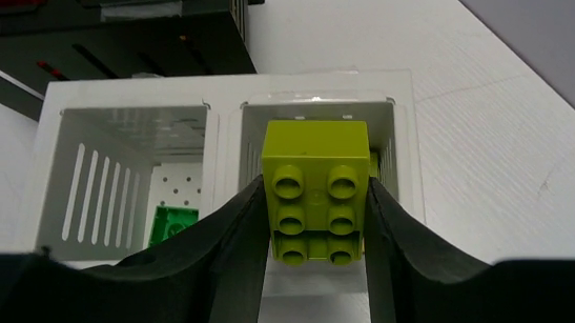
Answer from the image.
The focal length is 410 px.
Does the small green block @ [170, 221] miss out on being the more distant of it and the yellow-green brick @ [315, 160] from the lens?
No.
Which horizontal direction in the camera image points from the small green block @ [170, 221] toward the yellow-green brick @ [315, 160]: left or right?
Right.
Seen from the camera, does reaching the yellow-green brick @ [315, 160] from its left put the hand between the small green block @ [170, 221] and the yellow-green brick @ [315, 160]?
Yes.
Ranking the objects by how close they appear to the image's bottom edge, closest first, does the yellow-green brick @ [315, 160] rank above the small green block @ [170, 221]?
No.
